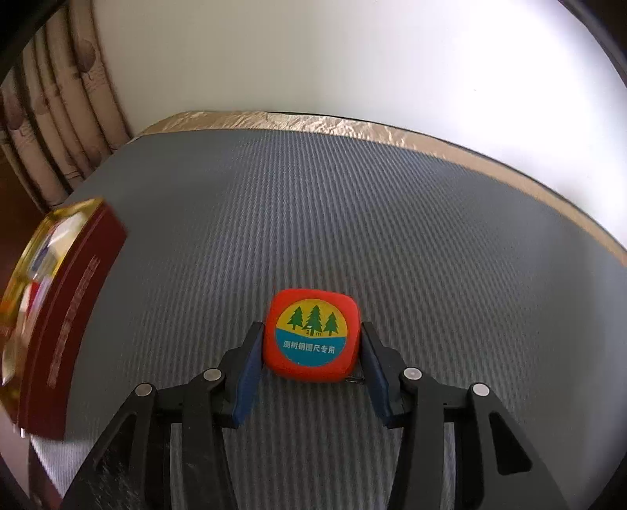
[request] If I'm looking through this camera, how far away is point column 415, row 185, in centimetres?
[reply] 23.2 centimetres, roughly.
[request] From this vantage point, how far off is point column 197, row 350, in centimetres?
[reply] Roughly 14.0 centimetres.
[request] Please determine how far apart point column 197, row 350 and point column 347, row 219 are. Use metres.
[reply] 0.156 metres or so.
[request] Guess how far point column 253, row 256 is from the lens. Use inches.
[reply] It's roughly 7.2 inches from the lens.
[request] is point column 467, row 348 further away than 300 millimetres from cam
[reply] No
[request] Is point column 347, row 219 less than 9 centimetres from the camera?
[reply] No
